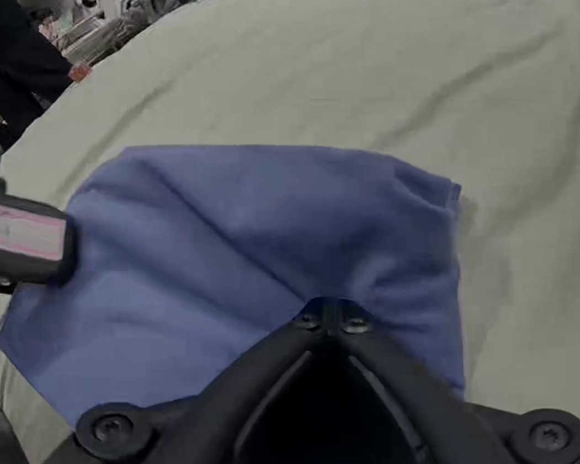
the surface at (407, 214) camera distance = 11.4 cm
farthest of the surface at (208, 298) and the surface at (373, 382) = The surface at (208, 298)
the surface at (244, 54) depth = 33.9 cm
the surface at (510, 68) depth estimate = 16.6 cm
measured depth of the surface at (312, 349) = 8.7 cm
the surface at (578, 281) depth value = 8.9 cm
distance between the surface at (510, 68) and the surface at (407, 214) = 16.6 cm
